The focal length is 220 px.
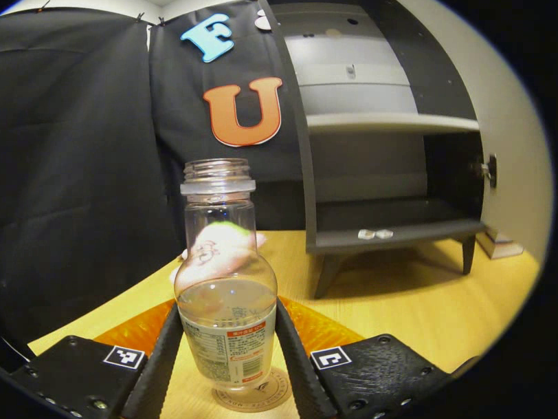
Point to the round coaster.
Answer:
(253, 394)

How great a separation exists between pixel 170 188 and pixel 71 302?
2.134ft

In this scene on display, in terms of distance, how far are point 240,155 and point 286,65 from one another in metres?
0.47

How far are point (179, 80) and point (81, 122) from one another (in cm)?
44.2

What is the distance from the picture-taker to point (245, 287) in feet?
0.33

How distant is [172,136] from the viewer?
0.74 meters

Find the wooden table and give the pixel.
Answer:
(416, 312)

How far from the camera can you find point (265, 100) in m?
0.65

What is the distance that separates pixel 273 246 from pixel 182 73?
0.85 metres

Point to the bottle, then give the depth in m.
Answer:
[226,297], 0.094 m

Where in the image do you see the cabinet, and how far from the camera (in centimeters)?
(388, 126), 26.0 centimeters

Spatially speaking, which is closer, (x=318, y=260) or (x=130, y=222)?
(x=318, y=260)

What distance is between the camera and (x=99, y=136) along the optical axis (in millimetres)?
522

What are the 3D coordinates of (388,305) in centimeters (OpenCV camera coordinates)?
(20.4, 19.0, 32.4)

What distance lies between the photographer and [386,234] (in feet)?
1.10

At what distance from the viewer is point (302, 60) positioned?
47.2 cm

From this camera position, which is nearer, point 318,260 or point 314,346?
point 314,346

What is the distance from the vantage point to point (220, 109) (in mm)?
687

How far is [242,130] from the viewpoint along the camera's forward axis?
687 millimetres

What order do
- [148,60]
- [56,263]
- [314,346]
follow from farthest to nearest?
[148,60] > [56,263] > [314,346]

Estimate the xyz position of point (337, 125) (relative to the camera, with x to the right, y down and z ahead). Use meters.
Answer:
(0.083, -0.126, 0.273)
